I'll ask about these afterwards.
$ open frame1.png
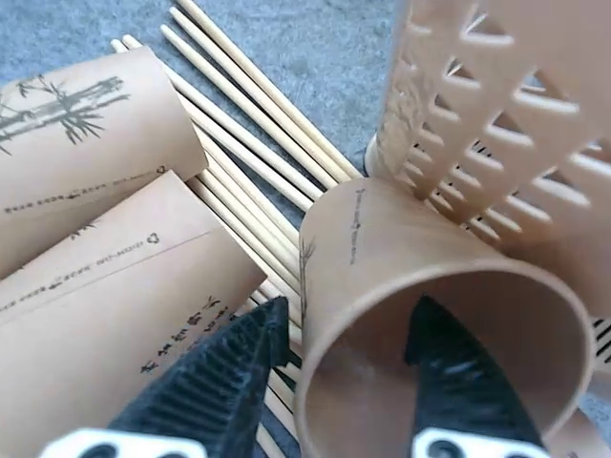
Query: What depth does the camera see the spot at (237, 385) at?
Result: Approximately 9.4 cm.
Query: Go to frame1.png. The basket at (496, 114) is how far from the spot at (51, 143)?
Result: It comes to 13.4 cm.
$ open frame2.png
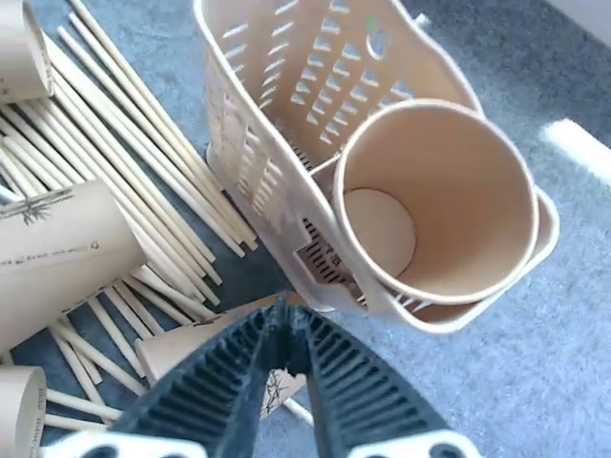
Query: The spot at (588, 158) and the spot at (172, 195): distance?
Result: Estimated: 33.7 cm.
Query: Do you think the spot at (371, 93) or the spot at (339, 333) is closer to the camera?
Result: The spot at (339, 333) is closest.
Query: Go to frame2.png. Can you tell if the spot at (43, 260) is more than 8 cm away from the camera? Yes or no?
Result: Yes.
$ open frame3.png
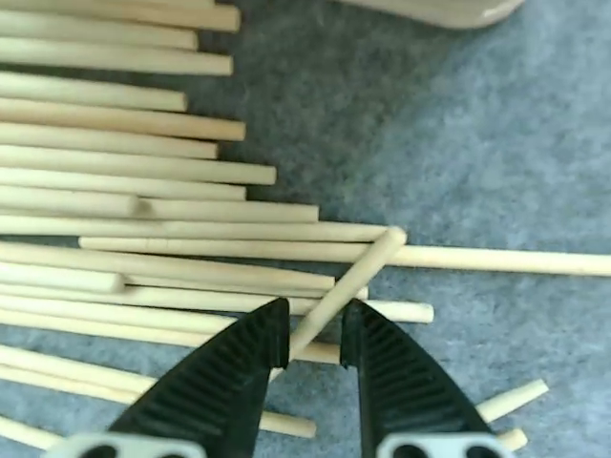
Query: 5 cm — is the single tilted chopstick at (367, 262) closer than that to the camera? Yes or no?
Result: No.
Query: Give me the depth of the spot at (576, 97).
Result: About 10.3 cm.
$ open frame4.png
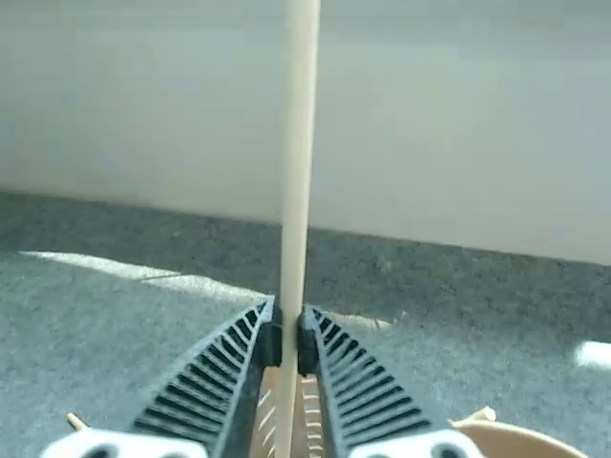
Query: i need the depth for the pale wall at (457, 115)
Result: Somewhere near 35.4 cm.
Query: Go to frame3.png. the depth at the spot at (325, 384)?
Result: I'd say 13.6 cm.
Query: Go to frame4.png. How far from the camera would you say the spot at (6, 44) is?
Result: The spot at (6, 44) sits about 40.8 cm away.
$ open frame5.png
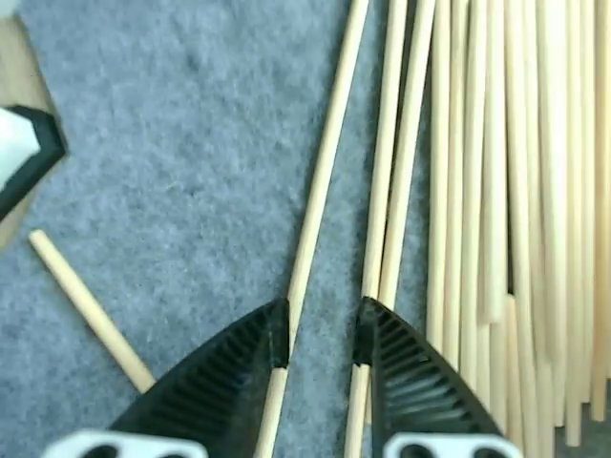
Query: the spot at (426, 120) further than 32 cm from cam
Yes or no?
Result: No.
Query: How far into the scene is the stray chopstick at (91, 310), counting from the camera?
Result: I'd estimate 13.7 cm.
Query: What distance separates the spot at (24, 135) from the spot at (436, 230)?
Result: 13.2 cm or so.
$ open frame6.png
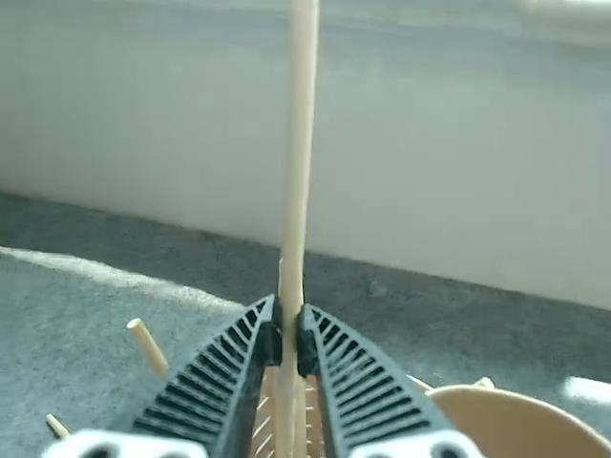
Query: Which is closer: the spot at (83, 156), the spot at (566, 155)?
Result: Closer: the spot at (566, 155)
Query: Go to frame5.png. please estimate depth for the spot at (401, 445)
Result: Roughly 7.5 cm from the viewpoint.
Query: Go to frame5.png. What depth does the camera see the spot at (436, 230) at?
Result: It's roughly 14.7 cm from the lens.
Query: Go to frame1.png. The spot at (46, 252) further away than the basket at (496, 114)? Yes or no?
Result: Yes.
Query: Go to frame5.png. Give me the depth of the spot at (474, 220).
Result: Estimated at 14.6 cm.
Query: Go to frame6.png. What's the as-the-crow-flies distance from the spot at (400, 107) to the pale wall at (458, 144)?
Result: Approximately 6.0 cm.
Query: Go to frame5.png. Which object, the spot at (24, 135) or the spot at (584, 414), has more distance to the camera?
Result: The spot at (584, 414), by depth.
